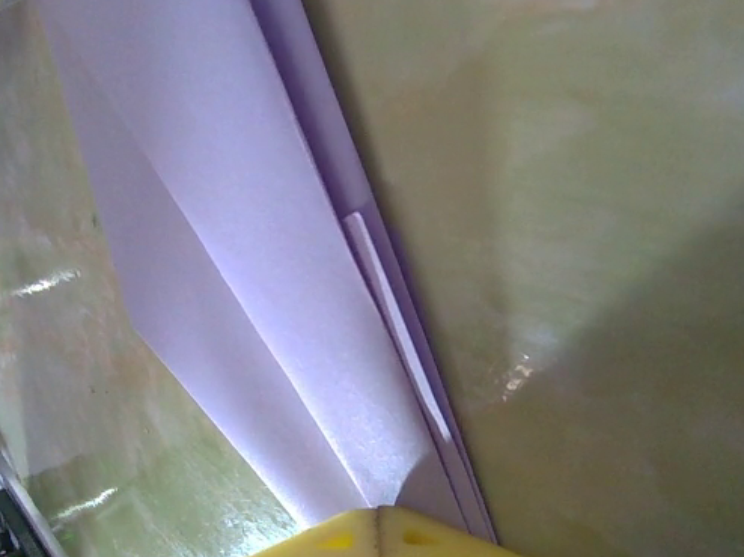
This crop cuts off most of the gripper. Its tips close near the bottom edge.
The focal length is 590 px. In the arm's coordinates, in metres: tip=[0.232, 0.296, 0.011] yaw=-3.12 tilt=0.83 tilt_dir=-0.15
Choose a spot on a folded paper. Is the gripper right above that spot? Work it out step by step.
Folded paper: at (229, 246)
Going straight down, the gripper lands at: (390, 529)
Error right in the image ≈ -0.037 m
Error up in the image ≈ 0.042 m
Image right, in the arm's axes = (cos(yaw), sin(yaw)) = (cos(-3.12), sin(-3.12)) = (-1.000, -0.022)
Image up, in the arm's axes = (-sin(yaw), cos(yaw)) = (0.022, -1.000)
Move = error right · image right + error up · image up = -0.037 · (-1.000, -0.022) + 0.042 · (0.022, -1.000) = (0.038, -0.041) m
Target = tip + move = (0.232, 0.296) + (0.038, -0.041) = (0.270, 0.255) m
Length of the move = √(0.038² + (-0.041)²) = 0.056 m
Lined up (within 0.02 m)? 0.056 ≥ 0.02, so no
